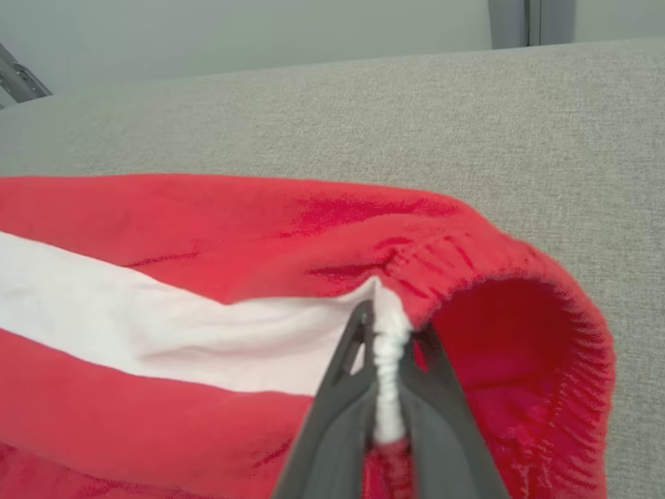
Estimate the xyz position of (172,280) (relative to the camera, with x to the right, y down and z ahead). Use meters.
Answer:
(-0.055, 0.011, 0.168)

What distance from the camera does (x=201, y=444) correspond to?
5.36 inches

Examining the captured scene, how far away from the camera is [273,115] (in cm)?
35.2

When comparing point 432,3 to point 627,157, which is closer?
point 627,157

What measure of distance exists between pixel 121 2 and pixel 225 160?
664 mm

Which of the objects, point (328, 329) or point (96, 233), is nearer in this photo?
point (328, 329)

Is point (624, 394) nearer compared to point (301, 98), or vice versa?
point (624, 394)

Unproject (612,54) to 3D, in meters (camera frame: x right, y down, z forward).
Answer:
(0.178, -0.125, 0.290)

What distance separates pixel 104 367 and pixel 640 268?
0.706ft

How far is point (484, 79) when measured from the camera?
309 millimetres

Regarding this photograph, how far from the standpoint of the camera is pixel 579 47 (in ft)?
1.049

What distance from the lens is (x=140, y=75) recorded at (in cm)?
94.8

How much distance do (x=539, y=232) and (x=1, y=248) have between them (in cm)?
23.4

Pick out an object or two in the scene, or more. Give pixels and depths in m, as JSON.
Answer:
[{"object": "garment", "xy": [93, 382], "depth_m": 0.167}]

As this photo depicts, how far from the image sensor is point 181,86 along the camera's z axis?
0.434 meters

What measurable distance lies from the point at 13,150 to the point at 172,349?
1.336 ft

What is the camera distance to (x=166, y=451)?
141 millimetres

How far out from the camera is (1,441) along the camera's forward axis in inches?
6.92
